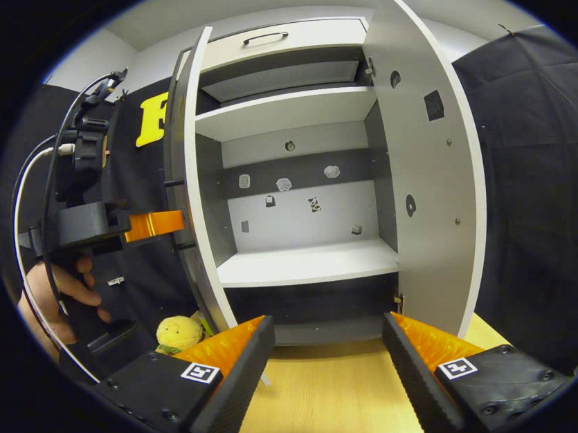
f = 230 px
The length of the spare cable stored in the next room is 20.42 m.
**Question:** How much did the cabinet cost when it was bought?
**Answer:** Can't tell from the photo

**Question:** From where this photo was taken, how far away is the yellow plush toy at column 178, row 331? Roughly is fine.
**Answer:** Approximately 0.49 m.

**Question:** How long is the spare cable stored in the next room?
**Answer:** The spare cable is 20.42 m long.

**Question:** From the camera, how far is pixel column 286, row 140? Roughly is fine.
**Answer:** I'd say 0.59 m.

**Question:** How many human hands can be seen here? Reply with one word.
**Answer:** One

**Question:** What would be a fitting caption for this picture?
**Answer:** Robot gripper facing an open cabinet

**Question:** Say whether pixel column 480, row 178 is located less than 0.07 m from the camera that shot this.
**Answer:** Nope.

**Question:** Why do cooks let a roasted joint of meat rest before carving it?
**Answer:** So it keeps its juices

